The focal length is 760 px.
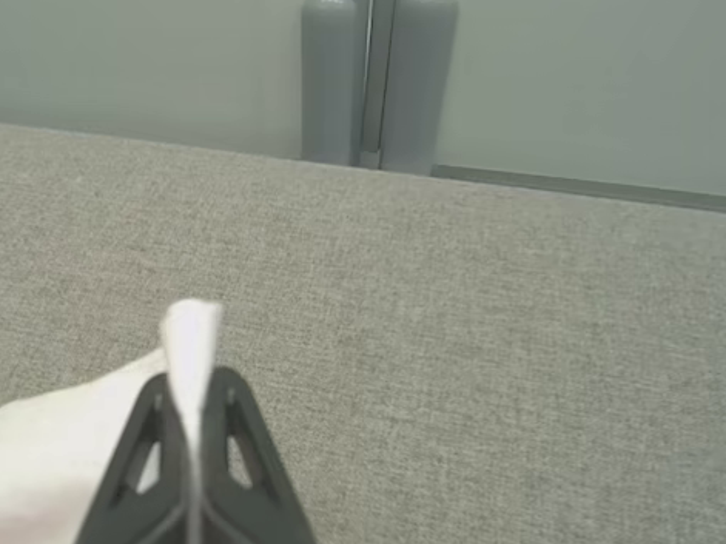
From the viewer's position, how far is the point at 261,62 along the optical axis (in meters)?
0.546

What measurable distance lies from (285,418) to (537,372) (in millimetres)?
68

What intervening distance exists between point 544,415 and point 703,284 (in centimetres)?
7.0

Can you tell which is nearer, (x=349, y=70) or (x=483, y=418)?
(x=483, y=418)

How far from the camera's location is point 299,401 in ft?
0.668

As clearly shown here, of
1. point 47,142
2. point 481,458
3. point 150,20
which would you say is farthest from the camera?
point 150,20

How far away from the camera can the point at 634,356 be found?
22.5 cm

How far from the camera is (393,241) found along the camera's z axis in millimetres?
251

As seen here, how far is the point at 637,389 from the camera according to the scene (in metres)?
0.217

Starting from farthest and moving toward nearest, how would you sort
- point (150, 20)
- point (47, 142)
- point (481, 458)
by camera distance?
point (150, 20)
point (47, 142)
point (481, 458)

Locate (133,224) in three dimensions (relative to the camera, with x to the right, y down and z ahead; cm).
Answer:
(-7.5, -1.6, 24.6)

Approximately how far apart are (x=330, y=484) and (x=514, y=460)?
46 mm

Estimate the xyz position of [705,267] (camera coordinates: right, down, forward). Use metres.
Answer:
(0.097, 0.000, 0.251)

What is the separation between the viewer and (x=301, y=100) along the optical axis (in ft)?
1.867

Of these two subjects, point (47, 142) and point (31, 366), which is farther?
point (47, 142)

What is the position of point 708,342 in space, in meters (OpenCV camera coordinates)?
(0.090, 0.020, 0.230)

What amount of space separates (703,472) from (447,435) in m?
0.059

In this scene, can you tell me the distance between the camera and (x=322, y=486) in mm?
188

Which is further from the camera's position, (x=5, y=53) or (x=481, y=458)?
(x=5, y=53)

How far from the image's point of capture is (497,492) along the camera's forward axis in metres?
0.193

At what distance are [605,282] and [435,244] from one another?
4.8cm

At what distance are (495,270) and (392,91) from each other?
0.345 m

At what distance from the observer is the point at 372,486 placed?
0.622 ft
